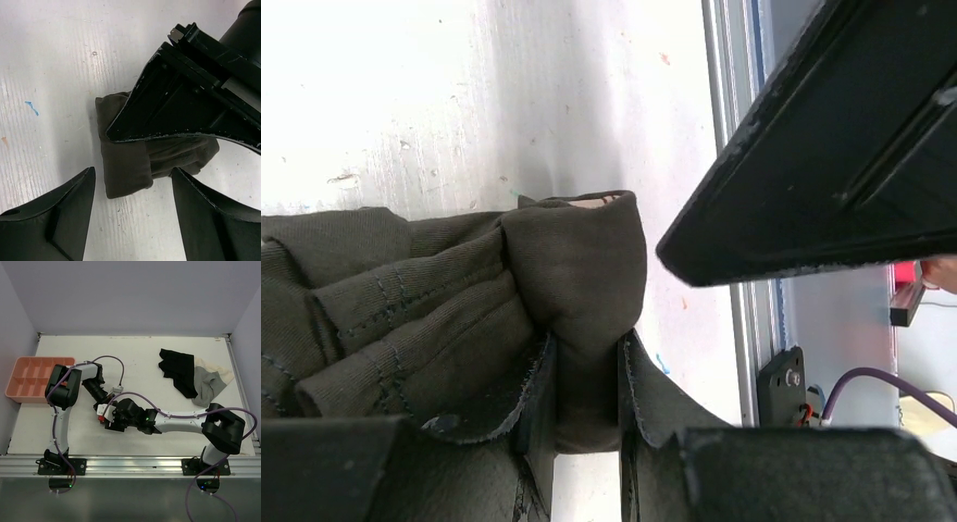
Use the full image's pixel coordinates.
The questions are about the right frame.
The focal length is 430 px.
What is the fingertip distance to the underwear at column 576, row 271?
3.5 cm
